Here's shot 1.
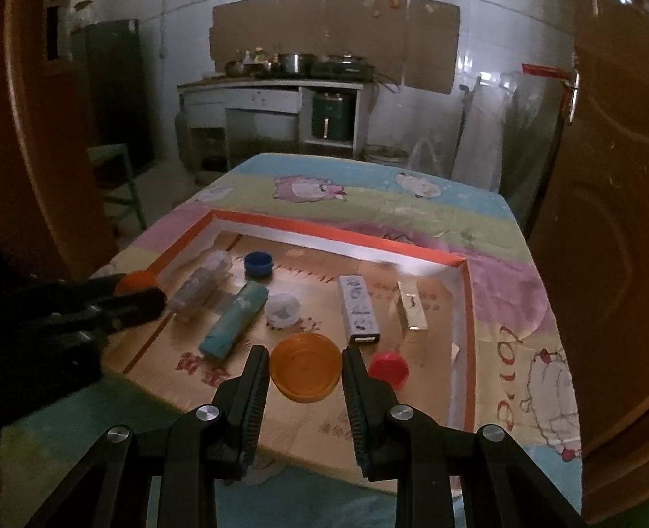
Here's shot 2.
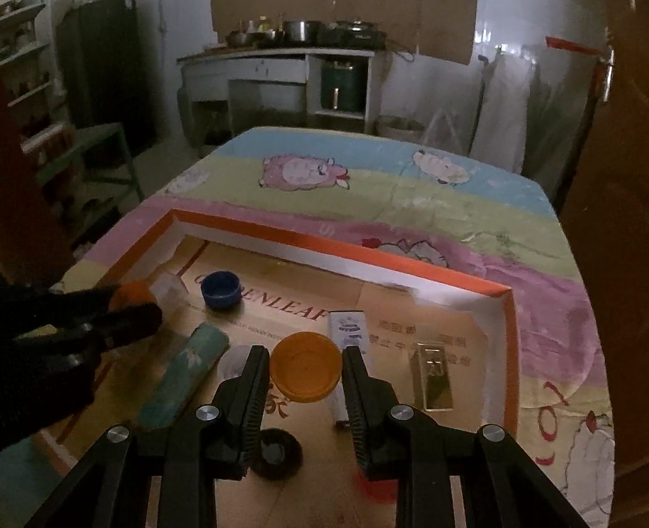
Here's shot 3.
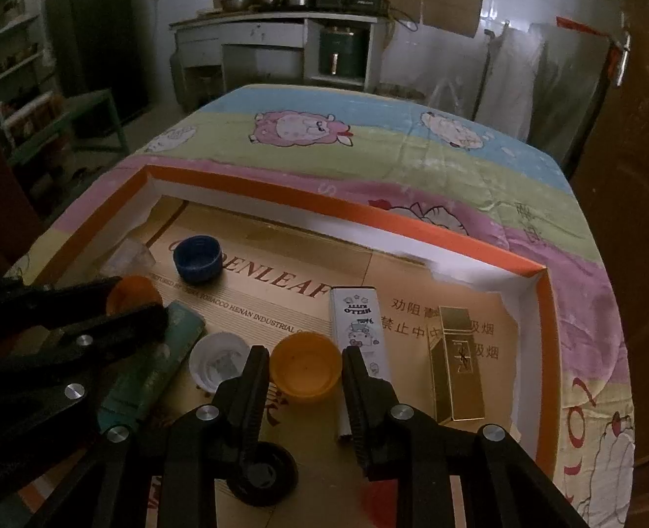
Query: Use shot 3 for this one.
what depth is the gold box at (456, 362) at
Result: about 0.126 meters
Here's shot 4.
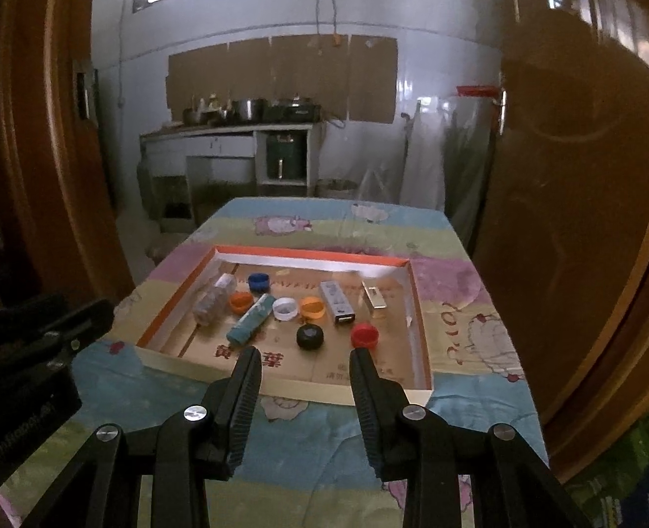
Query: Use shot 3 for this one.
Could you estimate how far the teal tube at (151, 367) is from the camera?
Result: about 0.121 meters
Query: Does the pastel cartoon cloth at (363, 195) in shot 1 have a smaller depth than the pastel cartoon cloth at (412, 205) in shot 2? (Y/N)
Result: N
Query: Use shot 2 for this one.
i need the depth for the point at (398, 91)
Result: about 1.625 meters
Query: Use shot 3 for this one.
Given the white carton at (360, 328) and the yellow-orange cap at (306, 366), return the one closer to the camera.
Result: the yellow-orange cap
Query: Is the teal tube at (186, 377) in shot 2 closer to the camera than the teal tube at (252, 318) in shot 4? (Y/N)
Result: Y
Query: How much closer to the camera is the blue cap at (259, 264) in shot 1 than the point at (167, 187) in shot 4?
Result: 1.624 meters
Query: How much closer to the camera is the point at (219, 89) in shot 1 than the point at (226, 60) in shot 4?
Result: 0.281 meters
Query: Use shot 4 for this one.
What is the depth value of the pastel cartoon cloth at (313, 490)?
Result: about 0.187 meters
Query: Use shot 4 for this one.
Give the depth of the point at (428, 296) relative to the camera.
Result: about 0.407 meters
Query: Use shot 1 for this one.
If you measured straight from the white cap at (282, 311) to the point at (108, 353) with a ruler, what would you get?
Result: about 0.165 meters
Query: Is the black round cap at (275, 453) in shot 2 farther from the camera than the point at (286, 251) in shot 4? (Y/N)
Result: N
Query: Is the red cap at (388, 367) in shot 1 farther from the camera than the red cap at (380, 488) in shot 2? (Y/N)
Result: Y
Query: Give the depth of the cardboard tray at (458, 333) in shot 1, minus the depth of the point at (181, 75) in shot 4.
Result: -1.653 meters
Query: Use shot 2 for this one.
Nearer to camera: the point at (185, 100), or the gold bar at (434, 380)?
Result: the gold bar at (434, 380)
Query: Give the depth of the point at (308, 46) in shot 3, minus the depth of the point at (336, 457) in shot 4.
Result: 1.031 meters
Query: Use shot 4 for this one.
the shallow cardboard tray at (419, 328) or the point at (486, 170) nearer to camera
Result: the shallow cardboard tray at (419, 328)
